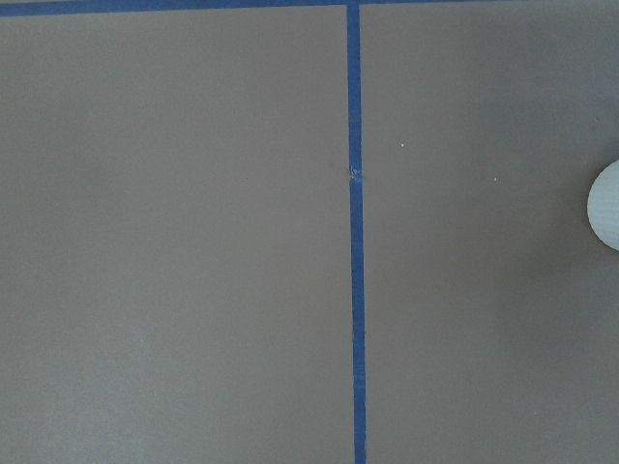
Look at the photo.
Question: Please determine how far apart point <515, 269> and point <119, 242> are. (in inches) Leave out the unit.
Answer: 13

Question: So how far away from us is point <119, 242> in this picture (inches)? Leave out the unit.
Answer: 14

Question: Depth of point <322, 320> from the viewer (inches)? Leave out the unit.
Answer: 14

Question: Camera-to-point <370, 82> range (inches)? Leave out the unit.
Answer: 14

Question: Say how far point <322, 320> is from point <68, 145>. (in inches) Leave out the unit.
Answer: 10

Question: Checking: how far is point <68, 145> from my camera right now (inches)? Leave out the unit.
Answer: 14

